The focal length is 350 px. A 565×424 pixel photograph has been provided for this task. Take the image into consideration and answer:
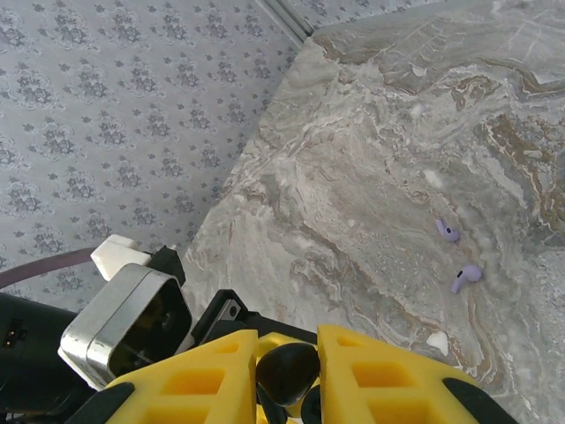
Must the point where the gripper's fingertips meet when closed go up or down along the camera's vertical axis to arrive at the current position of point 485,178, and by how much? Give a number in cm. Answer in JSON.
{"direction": "up", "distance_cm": 7.0}

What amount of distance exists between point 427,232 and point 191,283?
0.457m

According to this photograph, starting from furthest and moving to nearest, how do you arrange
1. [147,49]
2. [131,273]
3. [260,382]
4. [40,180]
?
[147,49] > [40,180] > [131,273] > [260,382]

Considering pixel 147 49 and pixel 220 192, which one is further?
pixel 220 192

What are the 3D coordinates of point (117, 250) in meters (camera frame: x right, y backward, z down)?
(-0.079, -0.164, 0.018)

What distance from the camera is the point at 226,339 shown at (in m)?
0.083

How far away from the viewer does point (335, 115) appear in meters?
0.571

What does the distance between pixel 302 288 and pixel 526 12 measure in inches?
16.97

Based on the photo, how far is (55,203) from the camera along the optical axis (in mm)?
613

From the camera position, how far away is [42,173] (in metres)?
0.590

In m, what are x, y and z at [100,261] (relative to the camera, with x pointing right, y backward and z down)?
(-0.086, -0.161, 0.023)

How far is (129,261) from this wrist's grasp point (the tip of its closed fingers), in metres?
0.099

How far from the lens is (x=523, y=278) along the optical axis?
298 millimetres

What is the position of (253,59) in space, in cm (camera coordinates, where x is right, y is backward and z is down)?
(-6.6, -75.5, -33.6)

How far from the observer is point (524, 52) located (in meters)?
0.383

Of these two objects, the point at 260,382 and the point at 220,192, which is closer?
the point at 260,382

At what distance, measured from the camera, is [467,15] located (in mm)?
463

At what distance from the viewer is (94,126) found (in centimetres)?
61.6

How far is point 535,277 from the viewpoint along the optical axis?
292 mm

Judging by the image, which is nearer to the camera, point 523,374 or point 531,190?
point 523,374

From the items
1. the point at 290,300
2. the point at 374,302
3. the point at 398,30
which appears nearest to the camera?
the point at 374,302

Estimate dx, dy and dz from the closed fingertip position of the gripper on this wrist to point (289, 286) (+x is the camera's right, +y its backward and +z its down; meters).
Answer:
(0.007, -0.391, 0.069)

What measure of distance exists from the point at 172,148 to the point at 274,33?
1.129 ft

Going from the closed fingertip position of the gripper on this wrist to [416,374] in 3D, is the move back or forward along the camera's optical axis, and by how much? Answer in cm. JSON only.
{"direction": "back", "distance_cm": 2.9}

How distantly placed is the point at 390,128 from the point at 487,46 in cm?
14.7

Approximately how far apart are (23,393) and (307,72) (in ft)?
2.160

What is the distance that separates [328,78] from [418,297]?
0.434 meters
